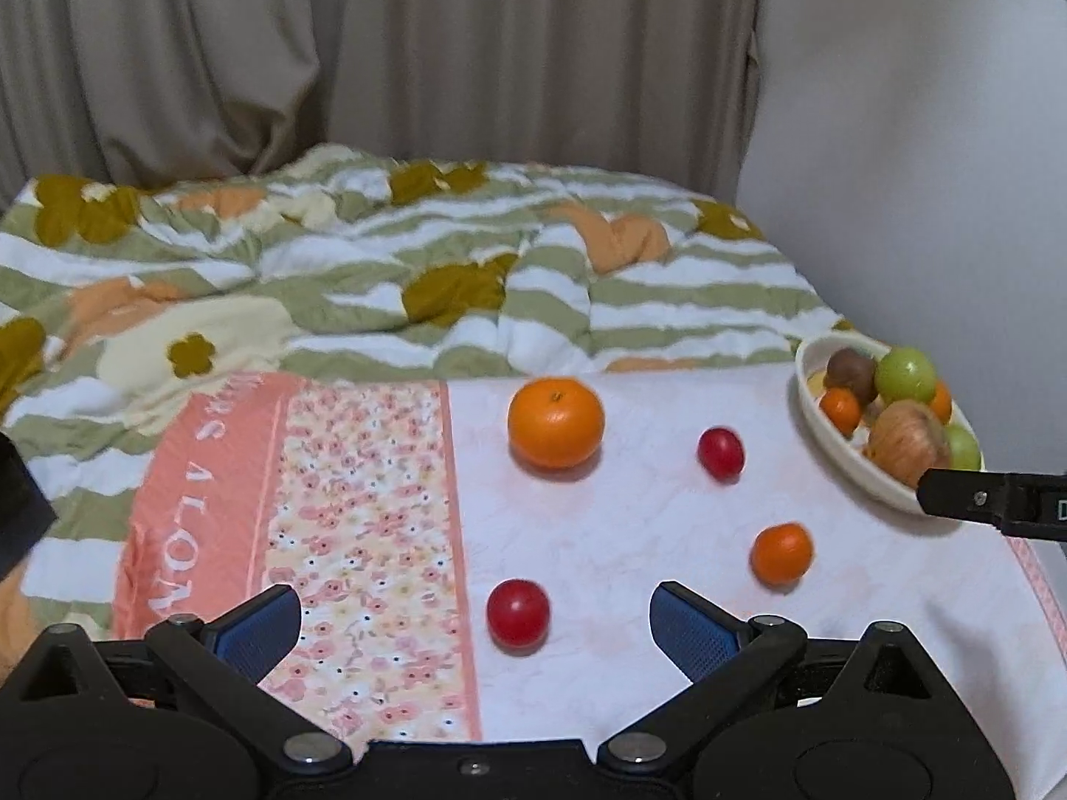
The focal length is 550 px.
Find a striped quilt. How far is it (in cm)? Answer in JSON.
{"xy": [114, 304], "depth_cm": 69.7}
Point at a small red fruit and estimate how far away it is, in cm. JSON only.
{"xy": [720, 451], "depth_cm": 32.5}
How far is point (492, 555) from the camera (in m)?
0.29
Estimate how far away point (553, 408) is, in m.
0.31
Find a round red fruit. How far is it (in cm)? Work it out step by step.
Location: (515, 611)
Endpoints: (518, 578), (518, 649)
Apparent span = 649 - 578 = 71 px
Actual span ≈ 3.4 cm
Depth = focal length · actual span / apparent span = 550 · 3.4 / 71 = 26.3 cm
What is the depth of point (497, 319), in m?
0.67
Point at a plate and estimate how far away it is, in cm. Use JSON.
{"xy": [815, 354], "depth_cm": 39.7}
